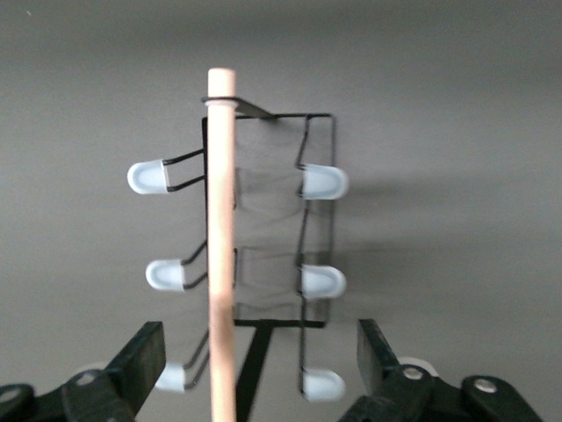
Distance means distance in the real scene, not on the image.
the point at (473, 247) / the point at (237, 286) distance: 25.2 cm
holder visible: YES
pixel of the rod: (220, 246)
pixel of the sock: can't see any sock
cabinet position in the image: can't see any cabinet
